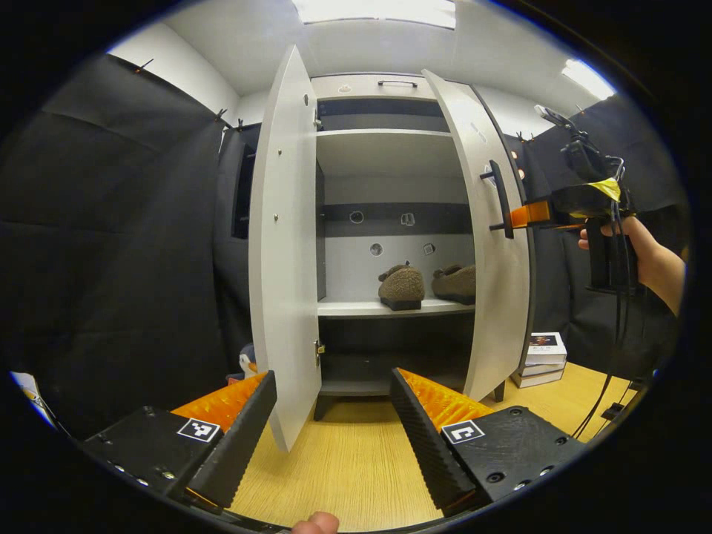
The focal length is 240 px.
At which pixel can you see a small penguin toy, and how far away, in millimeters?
(246, 363), 497 millimeters

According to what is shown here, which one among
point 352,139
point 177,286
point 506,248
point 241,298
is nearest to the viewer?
point 506,248

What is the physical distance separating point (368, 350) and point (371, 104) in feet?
2.923

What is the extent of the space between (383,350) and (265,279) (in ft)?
1.982

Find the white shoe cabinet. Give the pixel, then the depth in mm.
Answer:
(388, 152), 603 mm

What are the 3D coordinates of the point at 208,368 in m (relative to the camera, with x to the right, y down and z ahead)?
(-0.626, 0.496, 0.782)

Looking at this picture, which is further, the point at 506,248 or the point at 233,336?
the point at 233,336

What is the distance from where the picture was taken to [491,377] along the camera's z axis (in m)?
0.330

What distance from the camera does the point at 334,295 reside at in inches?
31.04

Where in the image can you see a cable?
(607, 380)

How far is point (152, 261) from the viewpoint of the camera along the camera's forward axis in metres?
0.615

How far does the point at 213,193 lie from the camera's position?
37.34 inches

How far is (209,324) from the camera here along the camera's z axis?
0.856 metres

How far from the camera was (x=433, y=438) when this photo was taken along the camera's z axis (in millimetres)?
68

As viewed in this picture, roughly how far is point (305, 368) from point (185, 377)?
0.702m

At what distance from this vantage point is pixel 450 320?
2.408ft

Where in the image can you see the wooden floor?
[351,467]

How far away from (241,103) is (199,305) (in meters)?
1.972

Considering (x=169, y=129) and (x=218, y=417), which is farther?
(x=169, y=129)

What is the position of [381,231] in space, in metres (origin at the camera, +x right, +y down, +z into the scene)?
(0.085, -0.134, 0.770)

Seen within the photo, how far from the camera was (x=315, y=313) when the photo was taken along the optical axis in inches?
18.95
